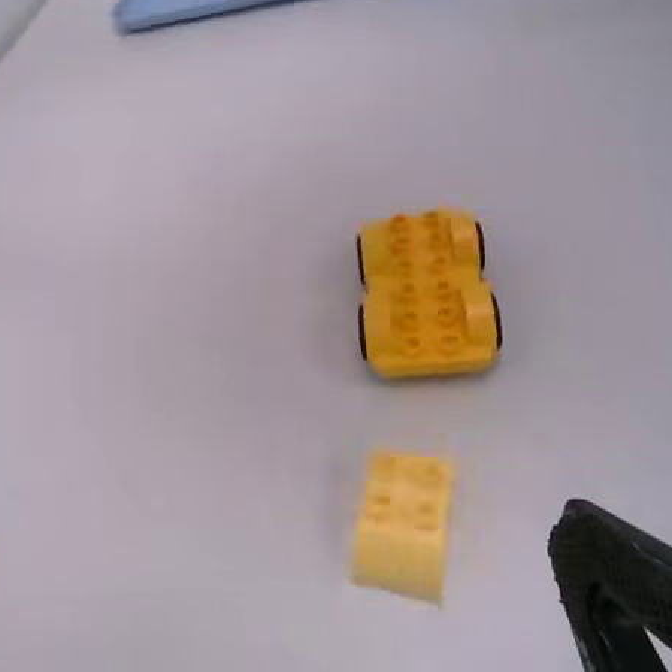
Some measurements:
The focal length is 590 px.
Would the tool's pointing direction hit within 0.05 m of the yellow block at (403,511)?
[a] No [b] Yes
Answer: [a]
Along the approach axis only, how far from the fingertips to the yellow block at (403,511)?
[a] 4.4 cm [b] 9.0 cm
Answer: [b]
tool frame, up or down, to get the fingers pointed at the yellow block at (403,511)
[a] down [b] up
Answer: [a]
